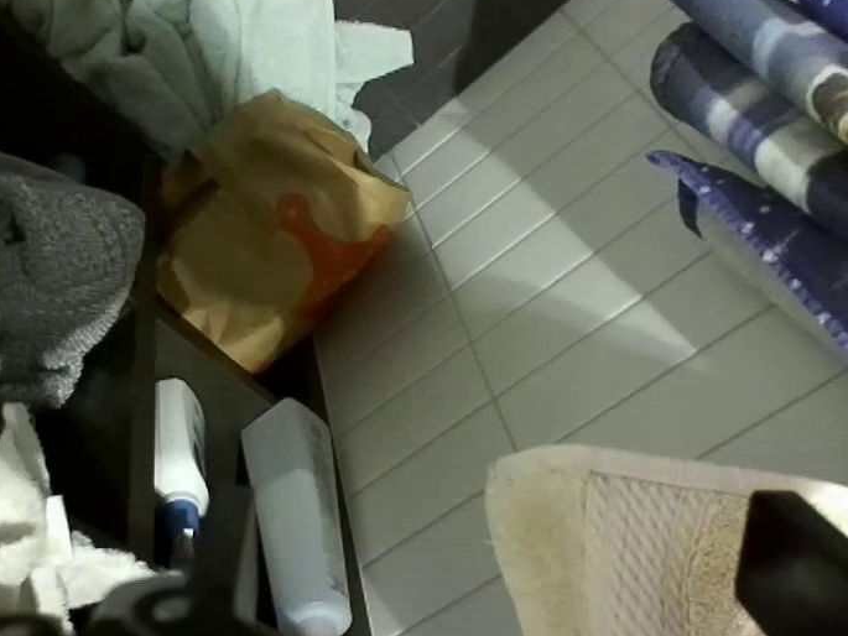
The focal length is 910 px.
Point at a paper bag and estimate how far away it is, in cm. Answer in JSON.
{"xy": [280, 204], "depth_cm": 74.1}
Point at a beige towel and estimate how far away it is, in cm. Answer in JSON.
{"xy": [615, 524], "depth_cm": 25.2}
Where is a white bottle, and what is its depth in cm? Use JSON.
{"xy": [286, 439], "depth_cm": 72.9}
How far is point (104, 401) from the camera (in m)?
0.607
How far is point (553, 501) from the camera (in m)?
0.266
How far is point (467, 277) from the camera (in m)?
0.807
